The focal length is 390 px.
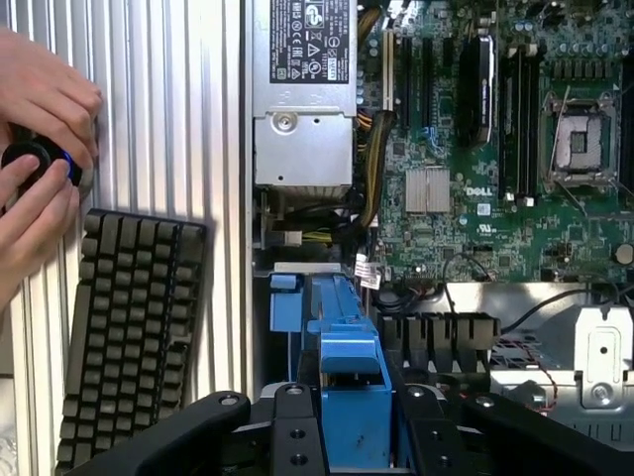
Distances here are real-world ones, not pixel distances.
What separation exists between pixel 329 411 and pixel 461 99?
1.122ft

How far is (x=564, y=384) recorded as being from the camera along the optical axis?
0.32m

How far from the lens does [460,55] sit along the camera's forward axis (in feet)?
1.22

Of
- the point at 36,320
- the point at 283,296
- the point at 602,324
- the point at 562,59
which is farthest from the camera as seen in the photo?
the point at 36,320

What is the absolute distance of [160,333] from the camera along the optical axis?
39.4cm

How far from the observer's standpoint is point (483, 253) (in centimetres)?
39.9

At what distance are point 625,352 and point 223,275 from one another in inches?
14.83

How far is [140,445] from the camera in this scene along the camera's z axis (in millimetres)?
84

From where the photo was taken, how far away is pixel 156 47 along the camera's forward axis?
1.358ft

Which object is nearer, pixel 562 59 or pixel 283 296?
pixel 283 296

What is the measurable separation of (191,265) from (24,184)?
18.3 cm

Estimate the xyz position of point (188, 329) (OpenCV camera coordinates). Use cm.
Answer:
(-13.2, 9.0, 40.1)

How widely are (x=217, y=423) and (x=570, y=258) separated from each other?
417mm

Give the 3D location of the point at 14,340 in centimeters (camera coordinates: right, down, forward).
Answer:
(-33.8, 11.0, 43.1)

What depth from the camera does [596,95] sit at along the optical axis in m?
0.39

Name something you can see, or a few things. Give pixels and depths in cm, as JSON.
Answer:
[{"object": "ribbed table", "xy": [199, 119], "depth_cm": 42.0}, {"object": "disk", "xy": [342, 342], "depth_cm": 13.2}, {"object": "keyboard", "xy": [130, 328], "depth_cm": 39.2}, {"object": "power supply", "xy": [302, 99], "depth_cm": 24.8}, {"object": "motherboard", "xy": [475, 169], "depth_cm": 39.6}]

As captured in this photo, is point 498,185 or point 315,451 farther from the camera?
point 498,185

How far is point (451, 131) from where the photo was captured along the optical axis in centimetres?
39.5
